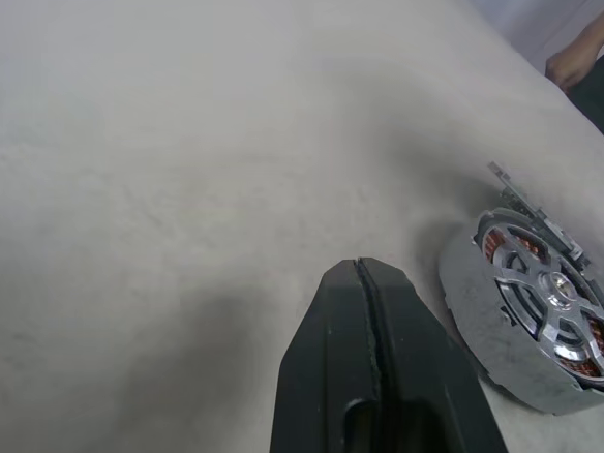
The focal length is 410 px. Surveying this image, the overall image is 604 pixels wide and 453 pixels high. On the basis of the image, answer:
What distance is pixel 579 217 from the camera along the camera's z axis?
11.70 inches

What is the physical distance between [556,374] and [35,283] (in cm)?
16.4

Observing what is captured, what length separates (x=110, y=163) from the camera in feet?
0.44

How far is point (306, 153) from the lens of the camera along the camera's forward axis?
7.27 inches

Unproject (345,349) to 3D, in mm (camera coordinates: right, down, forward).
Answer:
(7, 20, 64)

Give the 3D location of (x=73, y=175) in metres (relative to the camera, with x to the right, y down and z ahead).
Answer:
(-0.070, -0.016, 0.125)

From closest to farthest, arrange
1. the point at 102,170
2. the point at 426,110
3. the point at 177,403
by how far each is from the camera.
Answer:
the point at 177,403 → the point at 102,170 → the point at 426,110

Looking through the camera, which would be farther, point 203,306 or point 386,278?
point 203,306

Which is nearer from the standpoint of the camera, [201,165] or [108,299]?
[108,299]

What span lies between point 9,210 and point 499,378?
0.553ft

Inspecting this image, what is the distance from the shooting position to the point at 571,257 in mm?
191

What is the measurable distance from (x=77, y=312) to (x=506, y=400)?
0.494ft

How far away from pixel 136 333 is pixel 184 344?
0.042 feet

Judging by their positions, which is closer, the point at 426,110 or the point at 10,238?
the point at 10,238

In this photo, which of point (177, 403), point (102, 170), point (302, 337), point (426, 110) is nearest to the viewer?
point (302, 337)

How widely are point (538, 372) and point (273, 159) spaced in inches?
5.07

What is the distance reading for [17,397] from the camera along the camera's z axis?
0.09 meters

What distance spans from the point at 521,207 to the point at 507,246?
6.7 cm

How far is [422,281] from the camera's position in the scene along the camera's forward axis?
17.0 centimetres

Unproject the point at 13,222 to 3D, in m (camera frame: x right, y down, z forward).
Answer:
(-0.077, -0.001, 0.110)

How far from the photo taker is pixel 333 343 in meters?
0.07

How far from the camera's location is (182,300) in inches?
4.60

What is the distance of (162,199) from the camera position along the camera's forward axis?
5.29 inches
